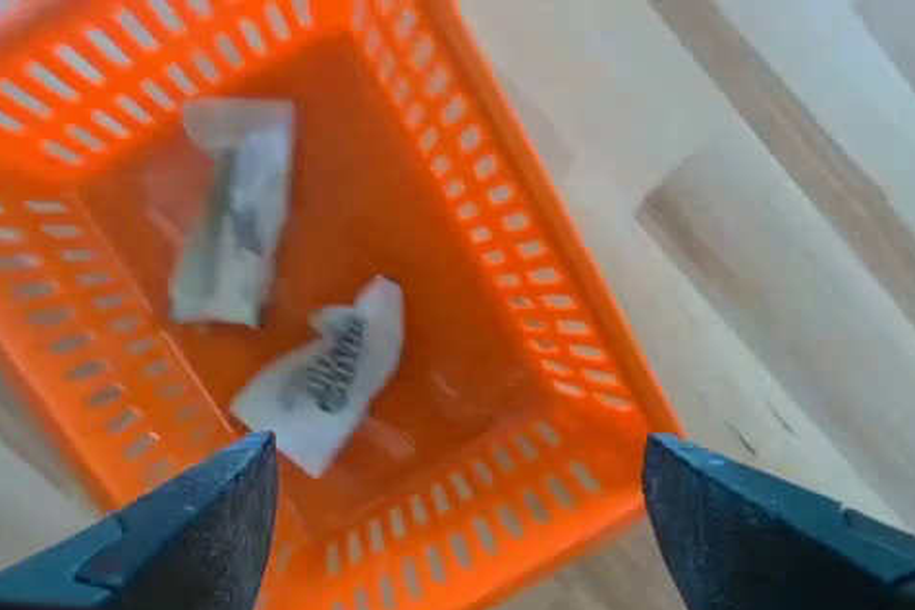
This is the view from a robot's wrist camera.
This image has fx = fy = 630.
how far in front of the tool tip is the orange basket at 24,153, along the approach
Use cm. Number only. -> 5.6
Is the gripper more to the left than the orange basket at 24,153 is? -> no
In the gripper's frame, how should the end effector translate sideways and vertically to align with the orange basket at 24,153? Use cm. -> left 10.0, then up 4.8
